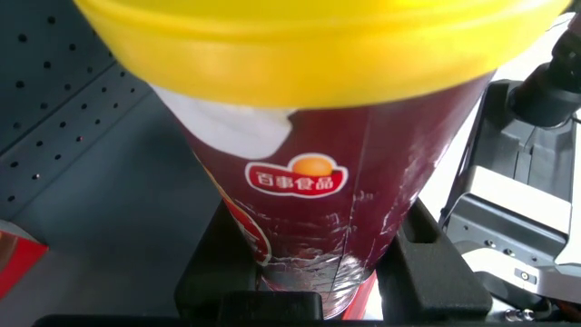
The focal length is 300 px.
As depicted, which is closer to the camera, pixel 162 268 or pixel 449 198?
pixel 162 268

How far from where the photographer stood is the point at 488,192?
1.287 feet

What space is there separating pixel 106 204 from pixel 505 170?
489 mm

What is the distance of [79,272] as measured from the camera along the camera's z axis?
24.8 centimetres

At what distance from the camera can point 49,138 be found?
267 mm

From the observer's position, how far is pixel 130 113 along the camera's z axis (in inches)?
12.95

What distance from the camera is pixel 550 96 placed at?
1.378 ft

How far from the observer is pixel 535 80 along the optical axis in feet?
1.421

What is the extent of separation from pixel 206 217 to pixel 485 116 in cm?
44.2

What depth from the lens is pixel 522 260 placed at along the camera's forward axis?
1.211ft

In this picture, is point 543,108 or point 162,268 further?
point 543,108

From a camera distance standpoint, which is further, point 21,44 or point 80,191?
point 80,191

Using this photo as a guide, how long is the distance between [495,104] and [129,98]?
1.723 feet

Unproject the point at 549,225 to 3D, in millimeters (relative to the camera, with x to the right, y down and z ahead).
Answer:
(317, 72, 365)

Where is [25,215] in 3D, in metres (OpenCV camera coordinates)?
(-0.243, 0.044, 0.269)

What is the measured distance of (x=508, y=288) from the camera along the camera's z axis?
1.142 feet

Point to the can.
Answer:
(318,182)

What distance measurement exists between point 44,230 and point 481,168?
0.512 m
